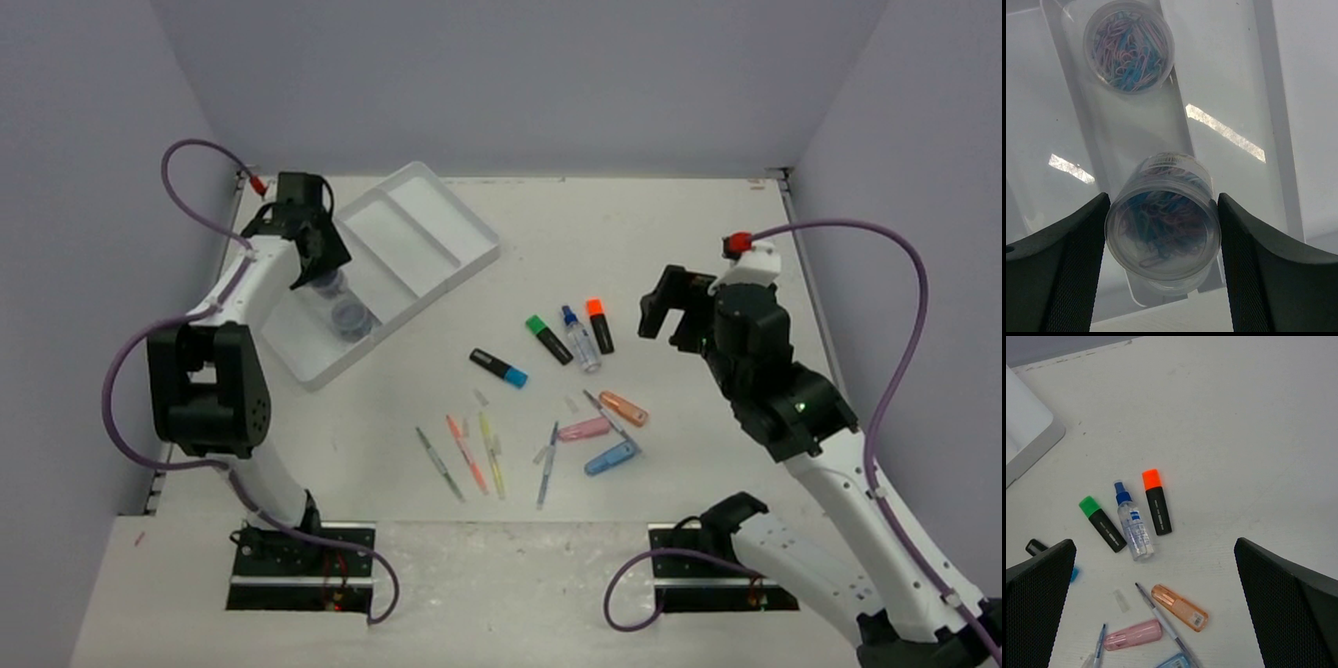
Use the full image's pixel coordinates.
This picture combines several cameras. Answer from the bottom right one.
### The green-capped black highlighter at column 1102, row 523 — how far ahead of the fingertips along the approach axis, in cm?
17.0 cm

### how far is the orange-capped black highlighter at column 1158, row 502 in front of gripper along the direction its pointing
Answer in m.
0.188 m

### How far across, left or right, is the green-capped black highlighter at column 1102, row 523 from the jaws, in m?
left: 0.085 m

